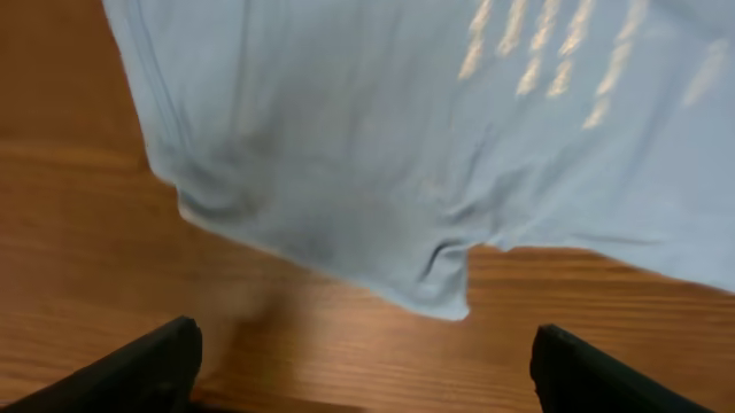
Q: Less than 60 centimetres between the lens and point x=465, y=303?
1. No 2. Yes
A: 2. Yes
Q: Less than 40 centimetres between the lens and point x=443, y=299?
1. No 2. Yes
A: 2. Yes
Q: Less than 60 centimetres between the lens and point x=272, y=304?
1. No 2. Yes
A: 2. Yes
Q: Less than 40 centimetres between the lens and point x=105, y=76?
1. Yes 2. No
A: 1. Yes
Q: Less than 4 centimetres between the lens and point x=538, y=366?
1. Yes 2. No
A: 2. No
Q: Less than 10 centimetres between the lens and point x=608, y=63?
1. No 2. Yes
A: 1. No
